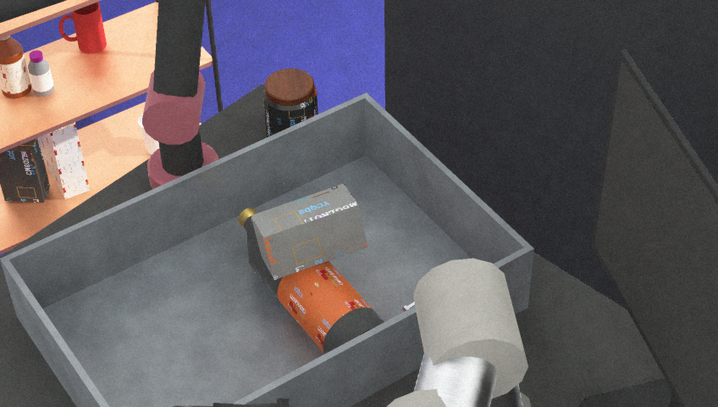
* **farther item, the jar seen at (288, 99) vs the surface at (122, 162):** The surface at (122, 162)
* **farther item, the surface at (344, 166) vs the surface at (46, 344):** The surface at (344, 166)
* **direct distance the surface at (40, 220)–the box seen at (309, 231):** 5.4 feet
